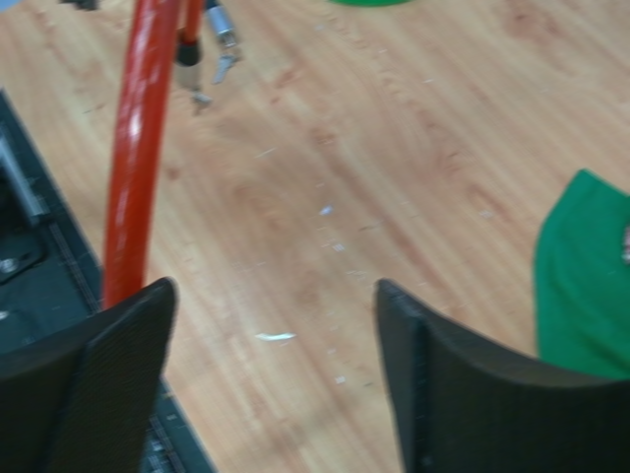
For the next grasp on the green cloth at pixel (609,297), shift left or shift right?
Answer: right
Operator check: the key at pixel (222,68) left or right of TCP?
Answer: left
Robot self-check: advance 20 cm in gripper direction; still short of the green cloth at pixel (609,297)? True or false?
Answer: False.
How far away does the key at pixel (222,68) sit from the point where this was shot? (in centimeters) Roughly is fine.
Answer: 50
